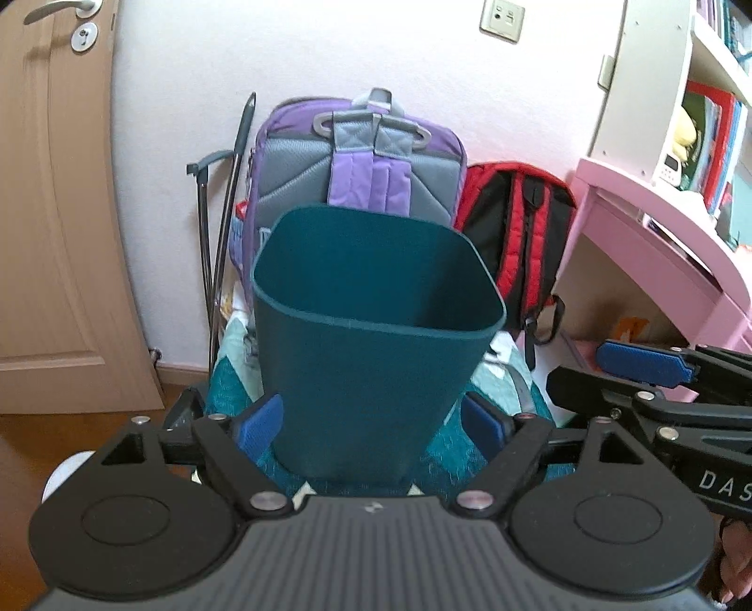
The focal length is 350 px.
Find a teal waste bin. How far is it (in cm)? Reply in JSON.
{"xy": [372, 339], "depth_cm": 24.4}
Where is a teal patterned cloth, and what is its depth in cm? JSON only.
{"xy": [226, 390], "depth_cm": 50.3}
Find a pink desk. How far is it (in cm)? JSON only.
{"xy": [658, 221], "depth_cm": 41.9}
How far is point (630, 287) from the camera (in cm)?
87.1
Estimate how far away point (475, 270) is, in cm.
37.0
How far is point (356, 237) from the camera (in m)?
0.431
